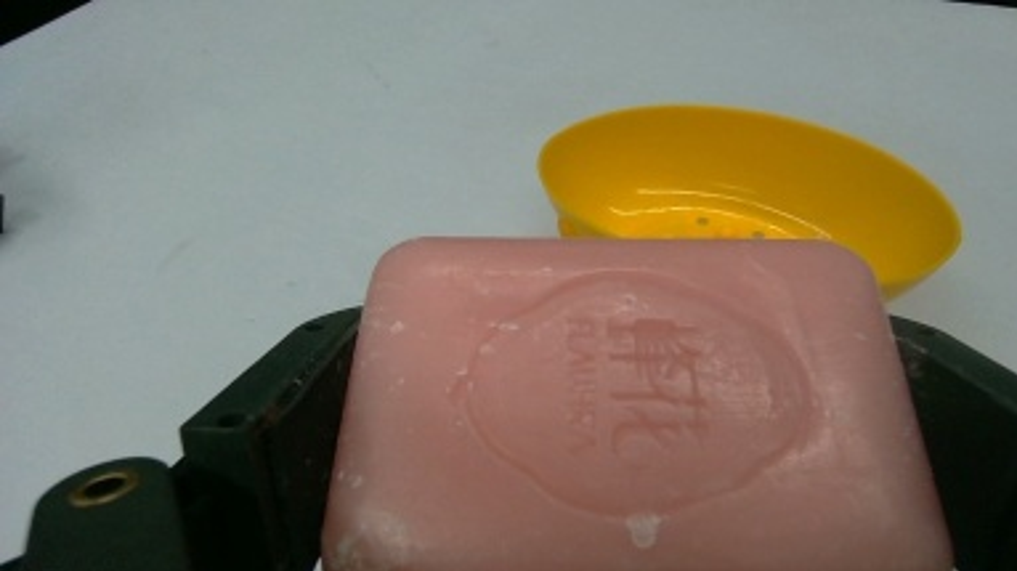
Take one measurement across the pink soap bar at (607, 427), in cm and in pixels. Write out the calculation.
Actual span ≈ 7.2 cm
Edge pixels: (343, 427), (914, 427)
Span in the image = 914 - 343 = 571 px
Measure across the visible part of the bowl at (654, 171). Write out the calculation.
Actual span ≈ 12.8 cm
Edge pixels: (543, 150), (958, 229)
Span in the image = √((958 - 543)² + (229 - 150)²) = 422 px
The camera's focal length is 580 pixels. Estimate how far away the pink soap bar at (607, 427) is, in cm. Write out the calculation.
Distance from the camera = focal length · actual span / span in the image = 580 · 7.2 / 571 = 7.3 cm
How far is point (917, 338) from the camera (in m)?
0.081
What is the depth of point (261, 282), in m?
0.254
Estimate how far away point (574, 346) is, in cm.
7.5
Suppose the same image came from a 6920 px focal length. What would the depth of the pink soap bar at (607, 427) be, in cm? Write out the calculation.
Distance from the camera = focal length · actual span / span in the image = 6920 · 7.2 / 571 = 87.3 cm
